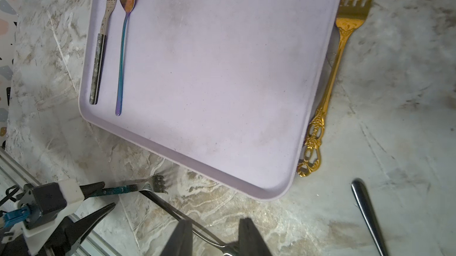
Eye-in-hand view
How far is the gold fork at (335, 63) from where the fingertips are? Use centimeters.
17.7
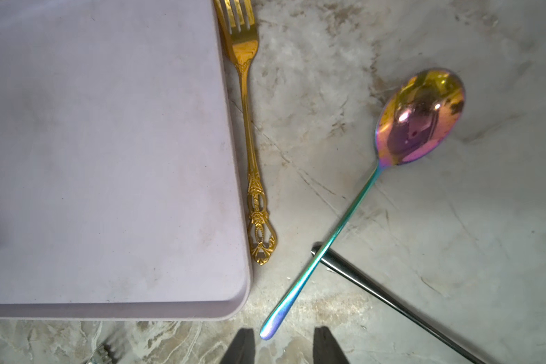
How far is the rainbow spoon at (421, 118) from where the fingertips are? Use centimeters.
12.5
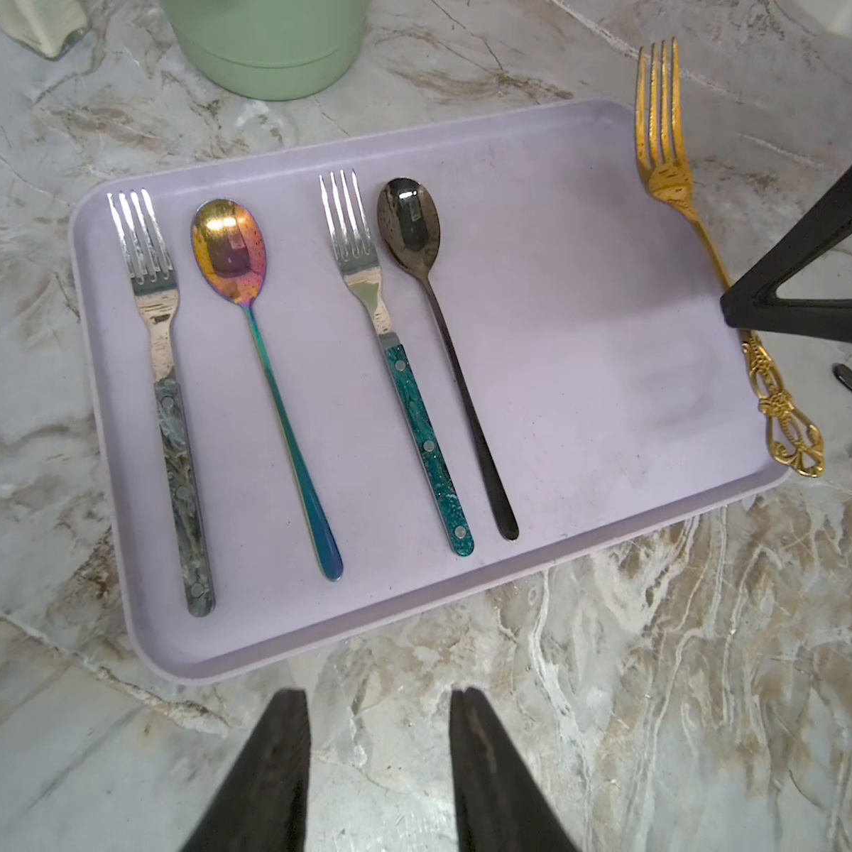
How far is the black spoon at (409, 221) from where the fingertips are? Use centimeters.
25.4
